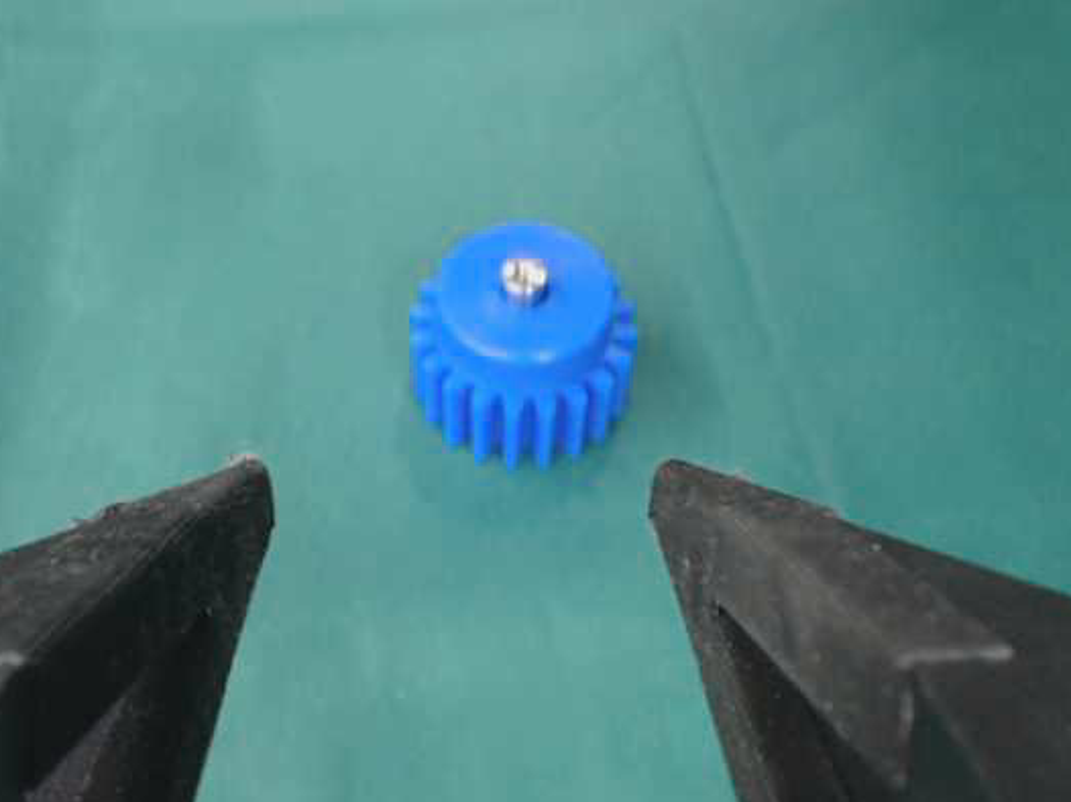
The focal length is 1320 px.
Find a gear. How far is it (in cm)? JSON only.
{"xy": [522, 324], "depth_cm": 35.7}
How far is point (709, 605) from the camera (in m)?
0.135
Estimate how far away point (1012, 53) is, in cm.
48.0
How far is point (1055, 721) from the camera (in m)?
0.080
